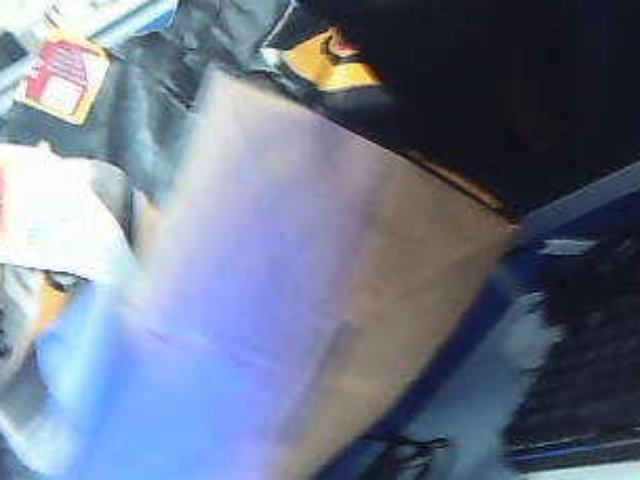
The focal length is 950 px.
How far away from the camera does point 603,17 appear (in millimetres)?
545

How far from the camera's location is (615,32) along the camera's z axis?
54.4 cm

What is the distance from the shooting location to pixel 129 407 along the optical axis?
495 millimetres

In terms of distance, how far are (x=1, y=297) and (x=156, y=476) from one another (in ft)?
0.584

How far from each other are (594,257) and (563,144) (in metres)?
0.141

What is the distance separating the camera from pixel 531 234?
64.4 centimetres

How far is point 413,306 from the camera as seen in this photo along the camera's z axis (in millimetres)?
525

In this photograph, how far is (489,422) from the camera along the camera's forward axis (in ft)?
2.535

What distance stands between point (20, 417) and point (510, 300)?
22.28 inches

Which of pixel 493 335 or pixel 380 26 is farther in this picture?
pixel 493 335

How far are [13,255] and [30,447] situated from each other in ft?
0.391

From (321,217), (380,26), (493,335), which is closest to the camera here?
(321,217)

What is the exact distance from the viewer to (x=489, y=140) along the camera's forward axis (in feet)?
2.072

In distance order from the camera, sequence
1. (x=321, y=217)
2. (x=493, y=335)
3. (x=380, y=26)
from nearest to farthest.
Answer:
(x=321, y=217) < (x=380, y=26) < (x=493, y=335)

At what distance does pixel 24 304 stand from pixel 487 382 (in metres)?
0.424

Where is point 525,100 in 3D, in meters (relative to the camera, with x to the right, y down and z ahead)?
(0.128, -0.087, 0.600)

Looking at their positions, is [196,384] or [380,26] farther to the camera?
[380,26]

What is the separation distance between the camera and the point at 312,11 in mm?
666

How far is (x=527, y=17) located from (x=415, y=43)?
8.3cm

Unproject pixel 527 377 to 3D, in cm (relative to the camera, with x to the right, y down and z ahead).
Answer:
(17.6, 11.7, 79.6)

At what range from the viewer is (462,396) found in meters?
0.864

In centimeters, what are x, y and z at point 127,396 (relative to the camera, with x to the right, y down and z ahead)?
(-9.9, 8.1, 49.3)
